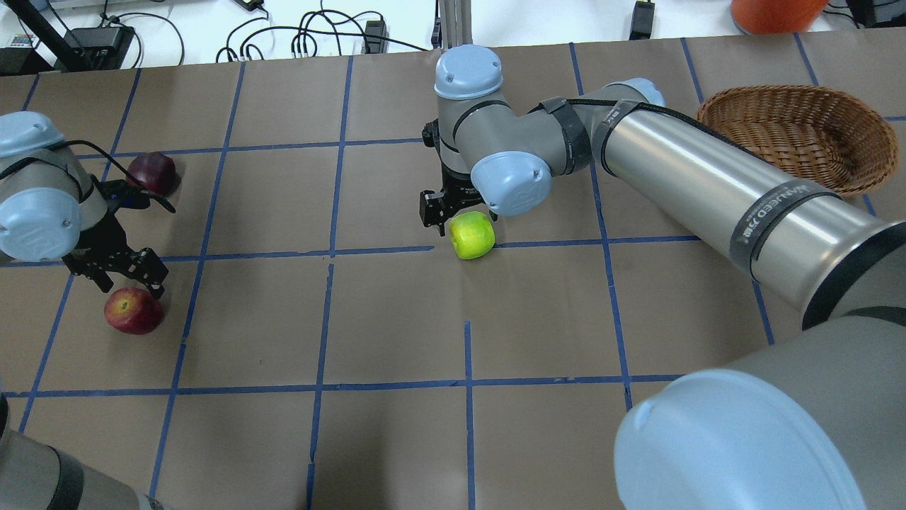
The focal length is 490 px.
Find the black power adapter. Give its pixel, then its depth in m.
(97, 47), 1.233 m
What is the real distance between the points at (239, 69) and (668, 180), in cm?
100.3
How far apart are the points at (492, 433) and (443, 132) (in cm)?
45.0
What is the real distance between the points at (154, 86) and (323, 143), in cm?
43.5
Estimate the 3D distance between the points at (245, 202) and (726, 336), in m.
0.884
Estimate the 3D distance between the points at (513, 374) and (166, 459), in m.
0.554
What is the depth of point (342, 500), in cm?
72.4
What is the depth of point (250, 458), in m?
0.757
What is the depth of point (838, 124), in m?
0.915
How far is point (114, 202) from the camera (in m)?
0.726
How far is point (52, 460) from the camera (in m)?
0.335
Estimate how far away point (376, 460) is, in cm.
74.5
